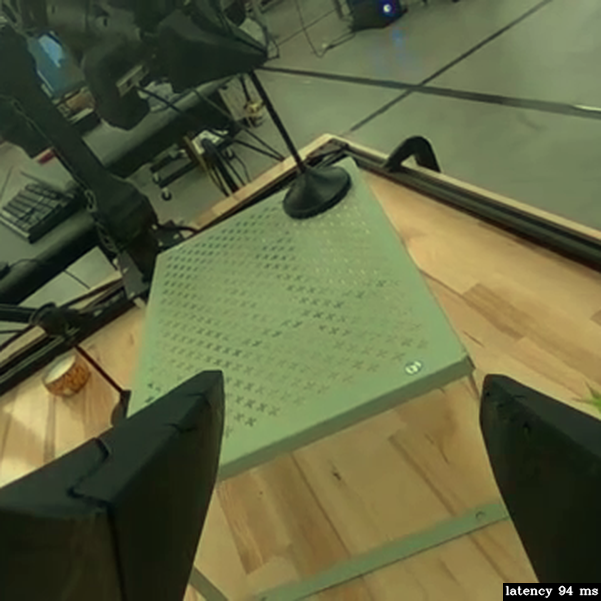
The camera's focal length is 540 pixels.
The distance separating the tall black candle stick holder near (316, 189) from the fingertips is 41 centimeters.
